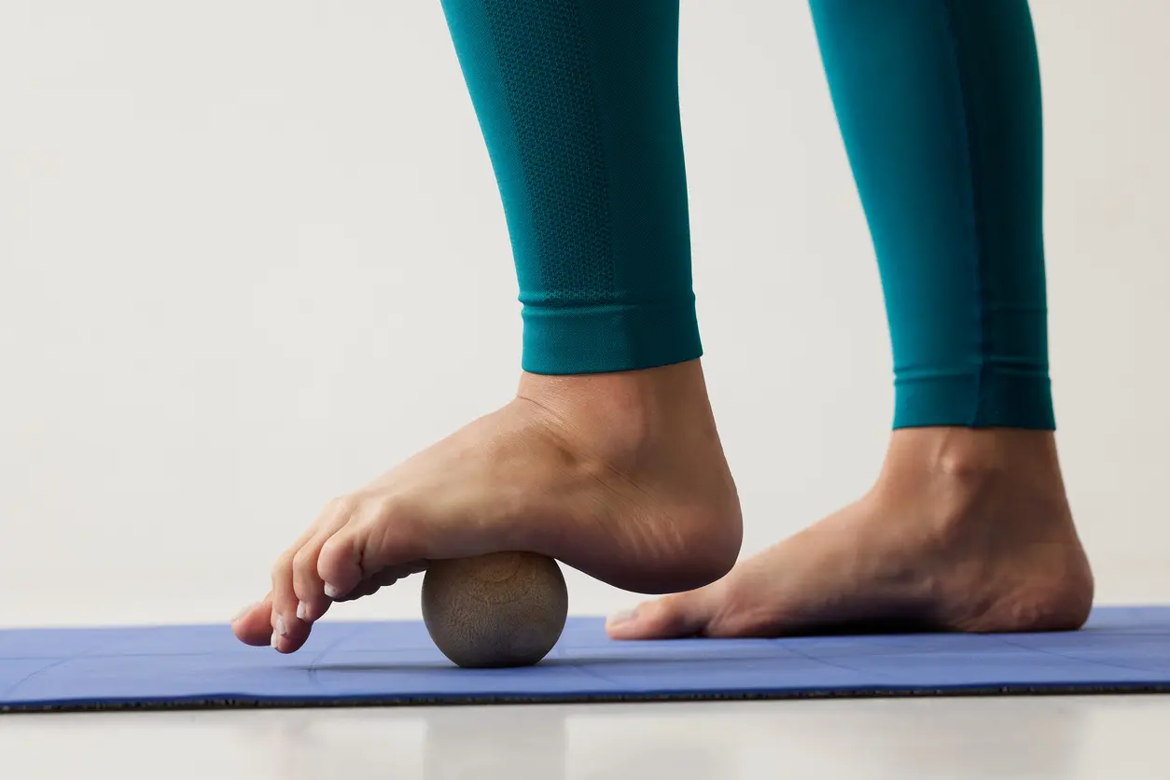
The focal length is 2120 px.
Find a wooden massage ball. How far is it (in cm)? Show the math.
Pixel: (495, 608)
Opposite edges: (423, 609), (567, 607)
Apparent span = √((567 − 423)² + (609 − 607)²) = 144 px
True span ≈ 6.2 cm
Distance from the camera = focal length × true span / apparent span = 2120 × 6.2 / 144 = 91.3 cm
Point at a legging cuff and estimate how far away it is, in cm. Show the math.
Pixel: (608, 338)
Opposite edges: (524, 342), (698, 331)
Apparent span = √((698 − 524)² + (342 − 331)²) = 174 px
True span ≈ 7.9 cm
Distance from the camera = focal length × true span / apparent span = 2120 × 7.9 / 174 = 96.3 cm
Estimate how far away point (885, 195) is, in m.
1.132
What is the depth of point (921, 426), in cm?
112.1
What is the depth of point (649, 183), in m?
0.959
